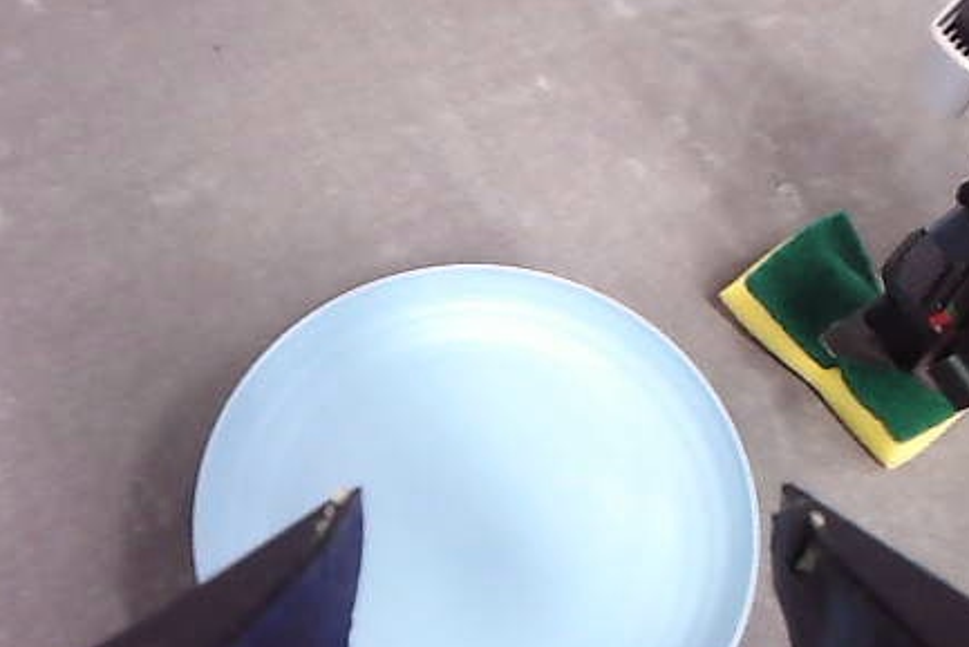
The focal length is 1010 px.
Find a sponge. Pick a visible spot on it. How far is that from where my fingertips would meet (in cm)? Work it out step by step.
Where the fingertips would meet: pixel (569, 522), depth: about 13.3 cm
Sponge: pixel (813, 280), depth: about 43.8 cm
Ahead = object depth - fingertip depth = 43.8 - 13.3 = 30.5 cm
Right of the fingertips: about 10.5 cm
Down from the fingertips: about -4.3 cm
Total distance = sqrt(ahead^2 + right^2 + down^2) = sqrt(30.5^2 + 10.5^2 + (-4.3)^2) = 32.5 cm
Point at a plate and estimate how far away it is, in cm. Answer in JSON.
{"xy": [544, 460], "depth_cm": 40.8}
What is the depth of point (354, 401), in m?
0.407
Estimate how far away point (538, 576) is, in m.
0.383
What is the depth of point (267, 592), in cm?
10.0
